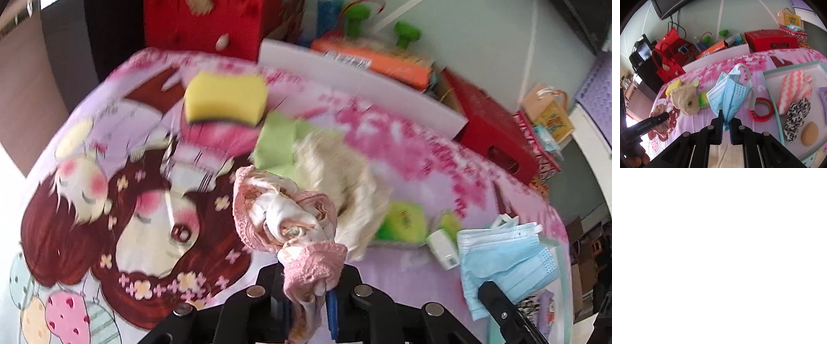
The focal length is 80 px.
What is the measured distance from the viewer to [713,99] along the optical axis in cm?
13.2

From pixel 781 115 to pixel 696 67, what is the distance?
45.4 cm

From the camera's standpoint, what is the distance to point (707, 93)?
14.6 centimetres

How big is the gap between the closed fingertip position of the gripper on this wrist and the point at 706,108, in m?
0.105

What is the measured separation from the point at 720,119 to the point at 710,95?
0.190 ft

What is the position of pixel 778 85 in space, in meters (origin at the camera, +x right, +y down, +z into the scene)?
(0.143, -0.016, 0.179)

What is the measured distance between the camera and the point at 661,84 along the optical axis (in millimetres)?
536

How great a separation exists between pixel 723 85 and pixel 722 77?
0.79 inches

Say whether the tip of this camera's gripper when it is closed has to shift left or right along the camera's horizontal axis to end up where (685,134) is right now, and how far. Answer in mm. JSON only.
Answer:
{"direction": "left", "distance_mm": 40}

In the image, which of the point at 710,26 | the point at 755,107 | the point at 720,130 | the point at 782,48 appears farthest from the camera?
the point at 710,26

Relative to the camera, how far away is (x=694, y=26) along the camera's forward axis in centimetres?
45.8

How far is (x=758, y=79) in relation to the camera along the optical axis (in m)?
0.218

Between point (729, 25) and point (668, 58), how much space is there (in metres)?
0.514

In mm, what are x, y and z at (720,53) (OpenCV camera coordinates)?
(-24, -187, 366)

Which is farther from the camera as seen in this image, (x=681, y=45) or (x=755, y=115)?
(x=681, y=45)

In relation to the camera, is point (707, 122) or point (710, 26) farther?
point (710, 26)

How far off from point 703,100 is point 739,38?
515 mm

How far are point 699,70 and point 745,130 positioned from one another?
371mm

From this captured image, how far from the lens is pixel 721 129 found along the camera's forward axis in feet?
0.255

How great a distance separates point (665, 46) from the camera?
40.7 cm

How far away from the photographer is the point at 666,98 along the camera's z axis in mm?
336

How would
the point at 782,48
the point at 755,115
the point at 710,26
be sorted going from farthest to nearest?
the point at 710,26 → the point at 782,48 → the point at 755,115

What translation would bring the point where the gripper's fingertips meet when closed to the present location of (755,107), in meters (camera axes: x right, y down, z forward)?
(0.070, 0.001, 0.042)

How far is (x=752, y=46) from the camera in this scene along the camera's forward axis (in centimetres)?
41.1

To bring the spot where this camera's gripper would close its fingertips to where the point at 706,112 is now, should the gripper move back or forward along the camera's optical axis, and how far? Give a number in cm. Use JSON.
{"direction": "forward", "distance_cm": 8.1}

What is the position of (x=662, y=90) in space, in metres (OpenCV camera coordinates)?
(-0.412, -0.006, 0.406)

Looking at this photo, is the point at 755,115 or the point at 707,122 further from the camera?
the point at 707,122
